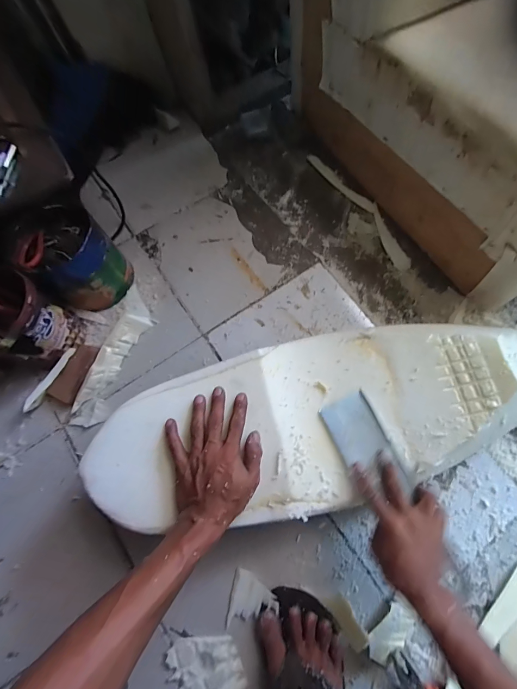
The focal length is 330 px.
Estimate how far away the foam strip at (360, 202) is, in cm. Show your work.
Opposite edges: (312, 154), (408, 270)
Real span ≈ 35.4 cm
Span in the image = sqrt((408 - 312)^2 + (270 - 154)^2) = 151 px
Depth = focal length * real span / span in the image = 330 * 35.4 / 151 = 77.4 cm
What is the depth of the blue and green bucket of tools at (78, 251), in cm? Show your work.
Opposite edges: (21, 216), (126, 294)
Real span ≈ 25.2 cm
Span in the image = sqrt((126 - 21)^2 + (294 - 216)^2) = 131 px
Depth = focal length * real span / span in the image = 330 * 25.2 / 131 = 63.5 cm
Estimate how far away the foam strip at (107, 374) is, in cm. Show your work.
Opposite edges: (138, 314), (80, 427)
Real span ≈ 24.1 cm
Span in the image = sqrt((138 - 80)^2 + (427 - 314)^2) = 127 px
Depth = focal length * real span / span in the image = 330 * 24.1 / 127 = 62.6 cm
